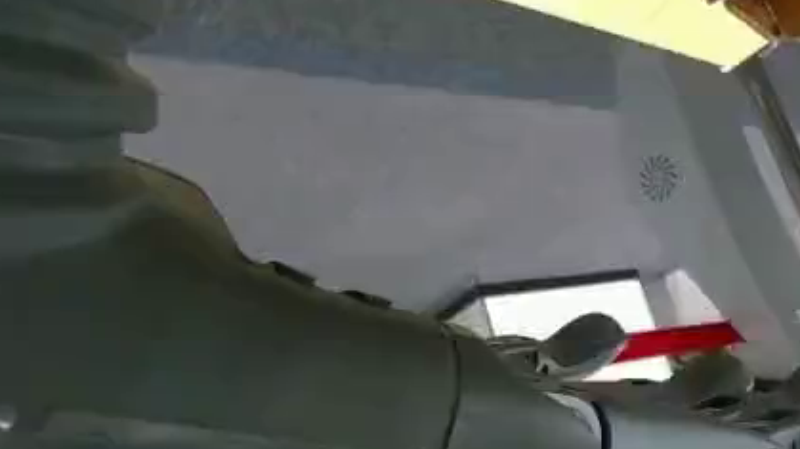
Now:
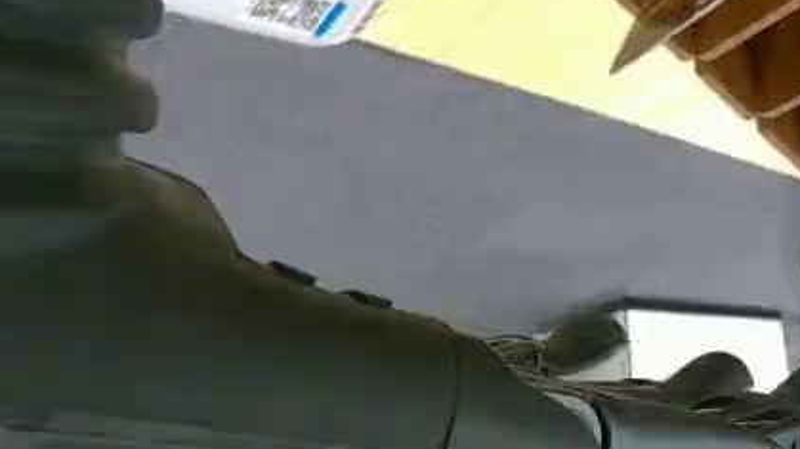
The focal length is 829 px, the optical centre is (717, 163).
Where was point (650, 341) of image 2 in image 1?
[513, 323]
